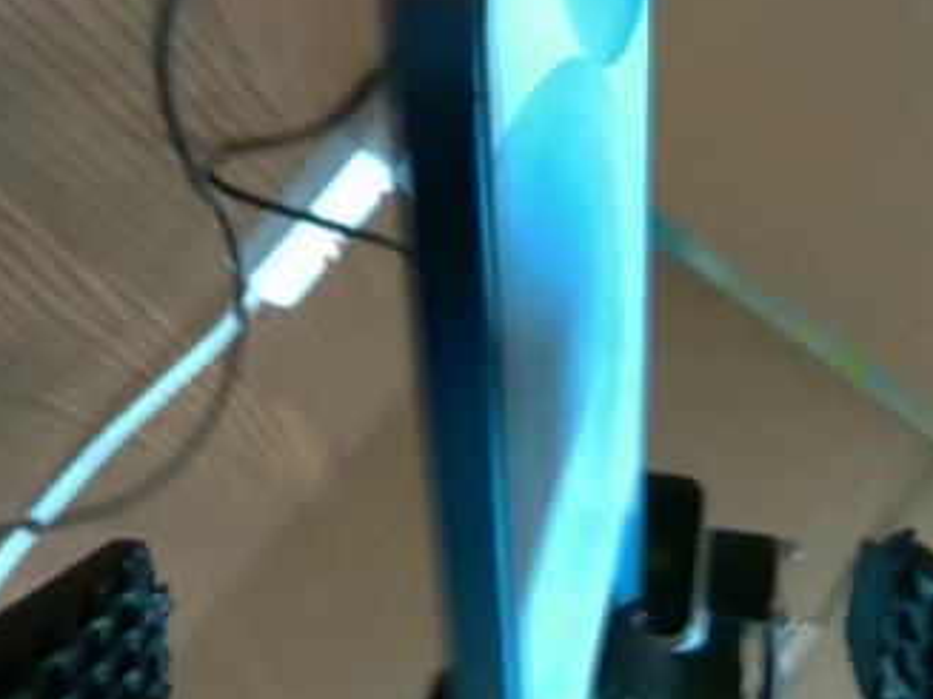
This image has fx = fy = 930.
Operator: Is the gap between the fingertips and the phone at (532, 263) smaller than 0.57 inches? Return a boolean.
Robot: false
